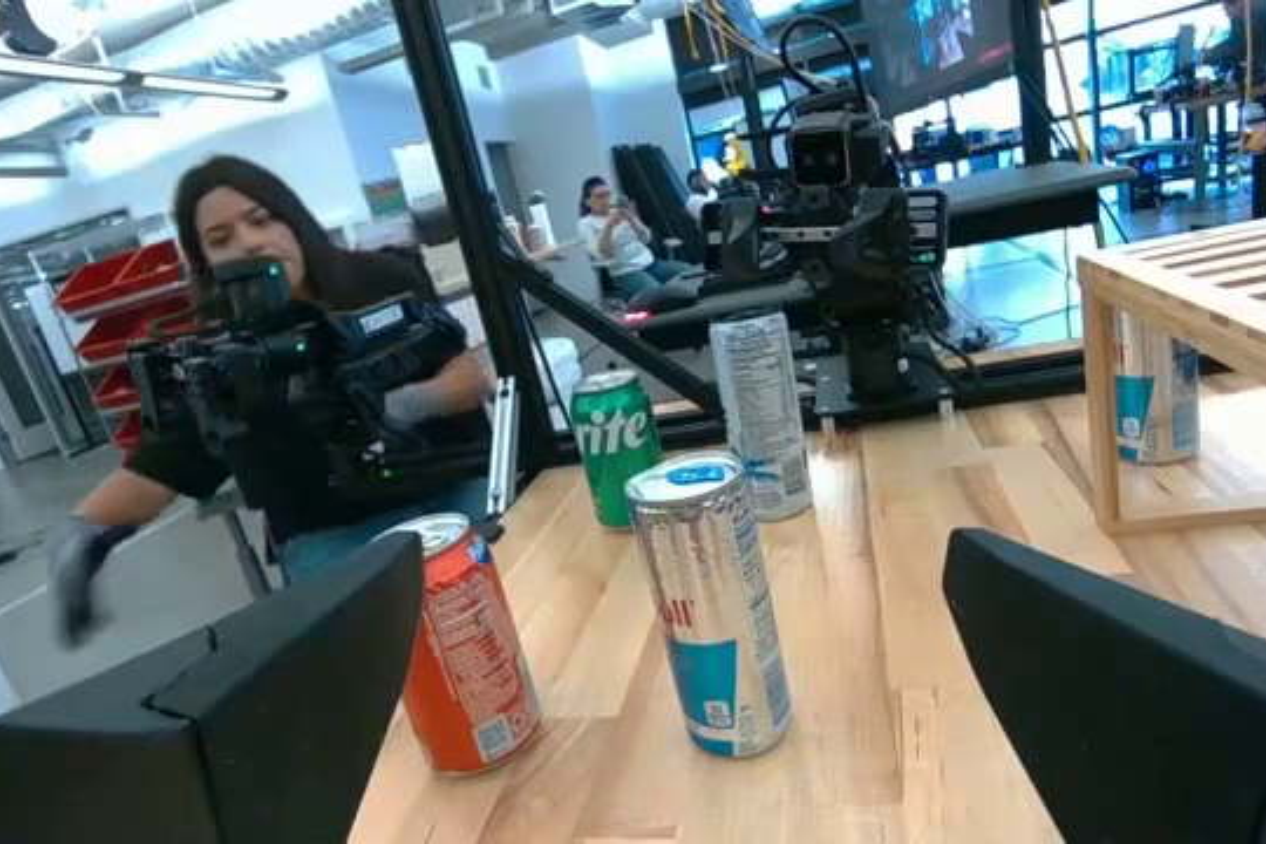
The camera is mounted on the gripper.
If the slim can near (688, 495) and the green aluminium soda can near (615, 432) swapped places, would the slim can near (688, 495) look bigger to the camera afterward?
no

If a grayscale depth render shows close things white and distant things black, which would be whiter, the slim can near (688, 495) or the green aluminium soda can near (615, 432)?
the slim can

